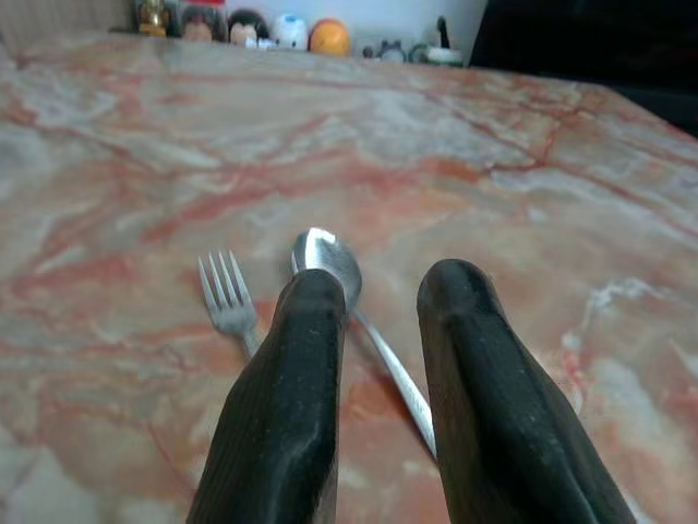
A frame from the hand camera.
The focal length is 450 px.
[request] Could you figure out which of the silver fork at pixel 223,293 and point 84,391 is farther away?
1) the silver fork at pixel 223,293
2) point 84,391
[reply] 1)
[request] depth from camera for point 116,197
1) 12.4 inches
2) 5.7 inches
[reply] 1)
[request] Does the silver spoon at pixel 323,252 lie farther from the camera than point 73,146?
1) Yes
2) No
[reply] 2)
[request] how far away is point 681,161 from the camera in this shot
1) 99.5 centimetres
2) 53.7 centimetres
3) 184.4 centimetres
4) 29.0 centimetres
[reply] 2)
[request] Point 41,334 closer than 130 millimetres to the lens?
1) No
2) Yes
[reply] 1)
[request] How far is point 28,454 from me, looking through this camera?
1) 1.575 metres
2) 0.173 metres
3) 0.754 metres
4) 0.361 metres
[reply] 2)
